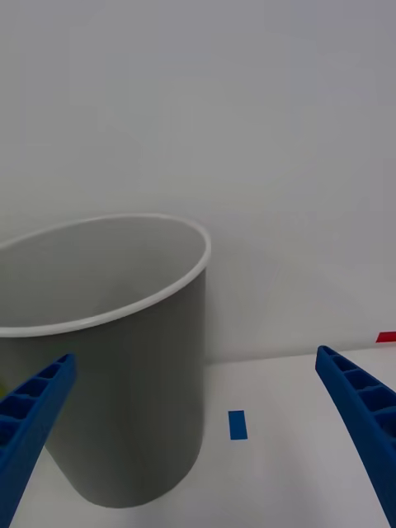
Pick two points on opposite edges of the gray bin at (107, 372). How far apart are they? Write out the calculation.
True size ≈ 28.4 cm
Edge pixels: (105, 217), (105, 506)
Size in the image = 506 - 217 = 289 px
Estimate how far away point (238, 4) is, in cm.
28.2
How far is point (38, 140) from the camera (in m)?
0.322
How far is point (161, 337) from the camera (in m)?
0.217
